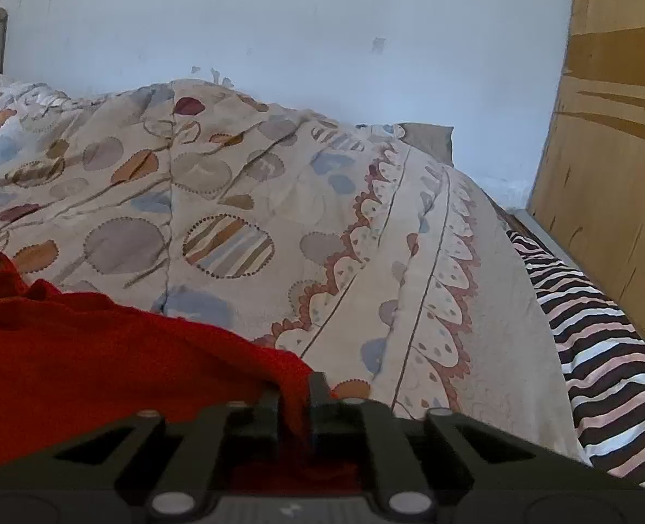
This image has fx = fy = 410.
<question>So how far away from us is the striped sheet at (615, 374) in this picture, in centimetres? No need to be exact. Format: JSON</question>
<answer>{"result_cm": 32}</answer>
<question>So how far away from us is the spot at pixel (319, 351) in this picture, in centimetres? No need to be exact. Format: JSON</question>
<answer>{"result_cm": 25}</answer>
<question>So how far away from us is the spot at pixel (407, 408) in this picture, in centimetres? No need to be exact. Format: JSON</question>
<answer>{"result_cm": 21}</answer>
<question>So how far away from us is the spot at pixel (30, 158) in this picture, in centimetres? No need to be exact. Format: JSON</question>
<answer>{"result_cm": 43}</answer>
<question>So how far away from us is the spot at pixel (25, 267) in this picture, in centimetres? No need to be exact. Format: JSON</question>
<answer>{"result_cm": 26}</answer>
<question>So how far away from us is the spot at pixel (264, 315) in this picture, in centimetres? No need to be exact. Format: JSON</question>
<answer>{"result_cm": 28}</answer>
